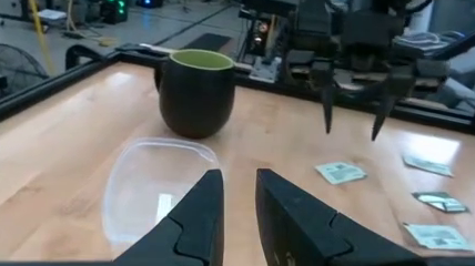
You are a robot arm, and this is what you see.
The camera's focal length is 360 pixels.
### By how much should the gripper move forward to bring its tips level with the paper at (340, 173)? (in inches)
12.4 inches in the pointing direction.

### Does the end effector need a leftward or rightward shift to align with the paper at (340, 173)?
Right.

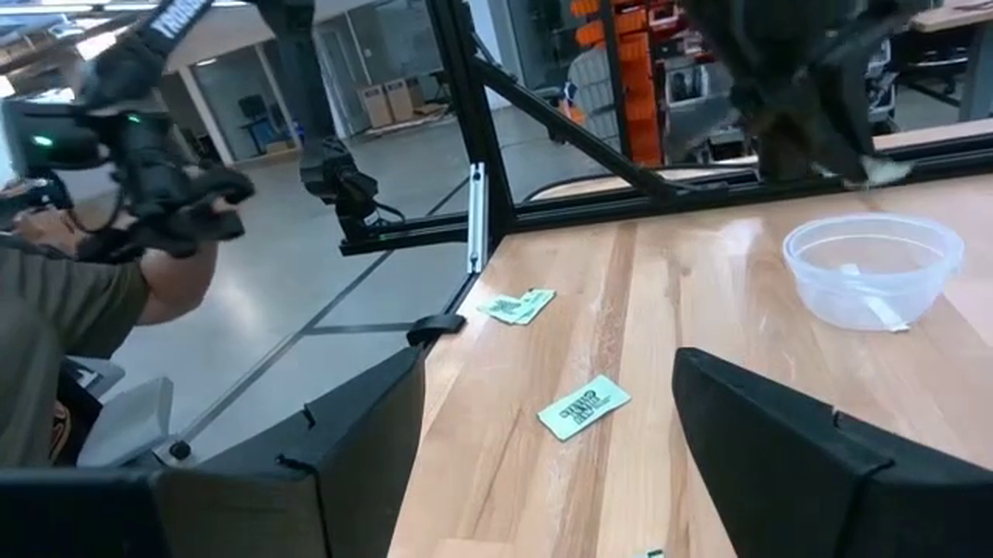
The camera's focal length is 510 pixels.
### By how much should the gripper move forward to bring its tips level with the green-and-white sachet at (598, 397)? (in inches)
8.6 inches in the pointing direction.

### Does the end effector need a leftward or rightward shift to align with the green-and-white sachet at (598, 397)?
Right.

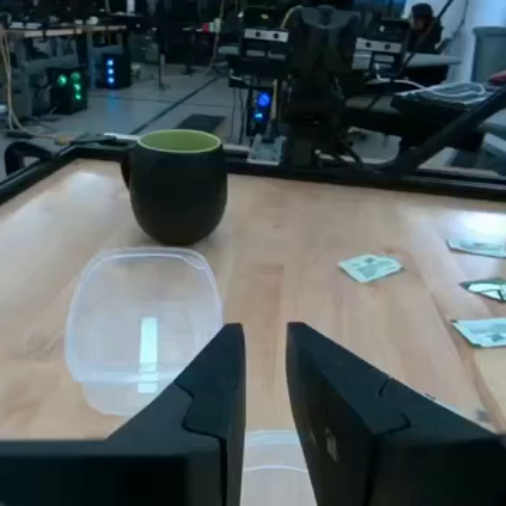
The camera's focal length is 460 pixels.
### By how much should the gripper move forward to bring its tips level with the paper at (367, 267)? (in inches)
13.4 inches in the pointing direction.

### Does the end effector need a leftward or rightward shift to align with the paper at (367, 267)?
Right.

